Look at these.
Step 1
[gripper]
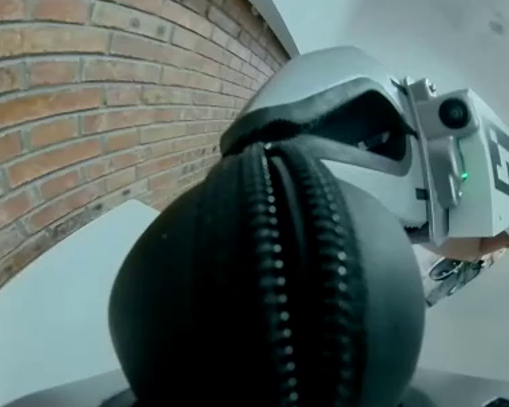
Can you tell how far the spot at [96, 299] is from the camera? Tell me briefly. About 11.3 inches from the camera.
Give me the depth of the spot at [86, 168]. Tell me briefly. I'd say 17.0 inches.
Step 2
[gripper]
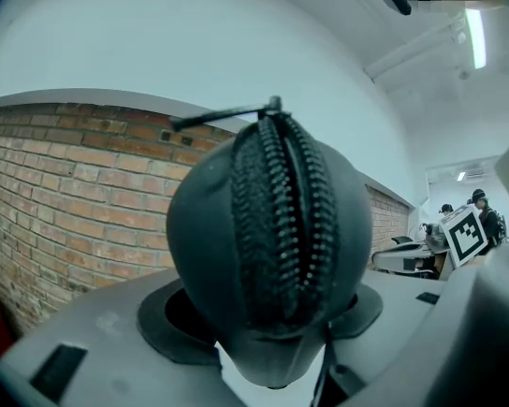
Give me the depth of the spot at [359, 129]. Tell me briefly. Roughly 27.2 inches from the viewpoint.
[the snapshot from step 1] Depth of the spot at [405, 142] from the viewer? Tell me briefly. The spot at [405, 142] sits about 4.0 inches away.
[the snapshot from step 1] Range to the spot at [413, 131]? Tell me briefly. 4.0 inches from the camera.
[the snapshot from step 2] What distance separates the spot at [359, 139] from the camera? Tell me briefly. Somewhere near 26.7 inches.
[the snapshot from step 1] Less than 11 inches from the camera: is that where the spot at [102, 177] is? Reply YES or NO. NO.
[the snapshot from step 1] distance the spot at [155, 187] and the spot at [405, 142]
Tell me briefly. roughly 31.1 inches
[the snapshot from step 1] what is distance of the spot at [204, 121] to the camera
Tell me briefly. Around 34.4 inches.
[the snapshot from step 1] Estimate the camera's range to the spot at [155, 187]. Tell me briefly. I'd estimate 29.3 inches.
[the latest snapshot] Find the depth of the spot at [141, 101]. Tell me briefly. It's about 11.6 inches away.
